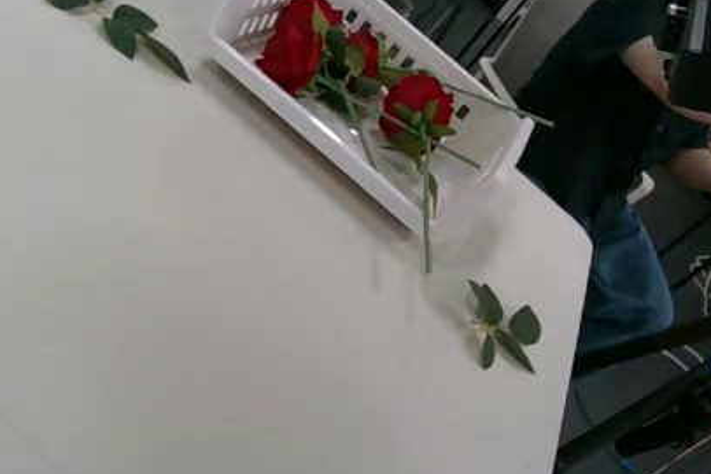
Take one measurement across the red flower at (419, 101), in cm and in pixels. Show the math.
True size: about 8.1 cm
Endpoints: (385, 107), (450, 96)
Apparent size = sqrt((450 - 385)^2 + (107 - 96)^2) = 66 px
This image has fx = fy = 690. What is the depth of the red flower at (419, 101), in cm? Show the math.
Depth = focal length * true size / apparent size = 690 * 8.1 / 66 = 84.7 cm
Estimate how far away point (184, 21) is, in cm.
80.4
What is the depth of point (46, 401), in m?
0.40
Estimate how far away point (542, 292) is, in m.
0.86
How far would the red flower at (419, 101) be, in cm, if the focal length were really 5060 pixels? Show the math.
Depth = focal length * true size / apparent size = 5060 * 8.1 / 66 = 621.0 cm
